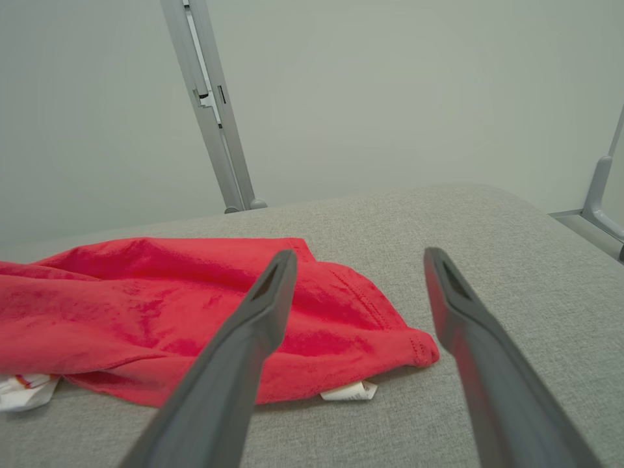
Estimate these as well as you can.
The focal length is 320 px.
Less than 2 in between the lens and the spot at (249, 318)? (yes/no) Answer: No
How far does the spot at (41, 370) lie from the point of view of this shot in inches? Answer: 8.5 in
Which one is more in the foreground, the spot at (315, 238) or the spot at (456, 333)? Answer: The spot at (456, 333)
Report the depth value at the spot at (47, 363). Measure in inches. Answer: 8.5 in
depth check: the spot at (173, 275) beyond the spot at (32, 151)? (yes/no) Answer: No
What is the true 3D distance from the spot at (456, 333) to the spot at (32, 151) in inches? Answer: 35.7 in
